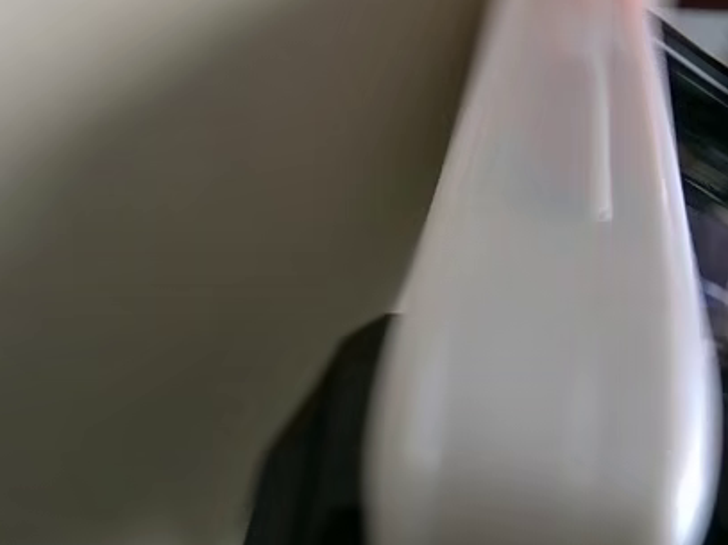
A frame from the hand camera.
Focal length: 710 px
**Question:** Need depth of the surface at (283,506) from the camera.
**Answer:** 8.2 cm.

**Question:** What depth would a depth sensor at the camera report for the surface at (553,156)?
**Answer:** 9.5 cm.

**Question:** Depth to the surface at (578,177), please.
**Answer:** 9.3 cm.

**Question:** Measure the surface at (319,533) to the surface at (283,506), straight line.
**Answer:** 0.6 cm.

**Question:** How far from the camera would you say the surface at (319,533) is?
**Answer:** 7.8 cm.

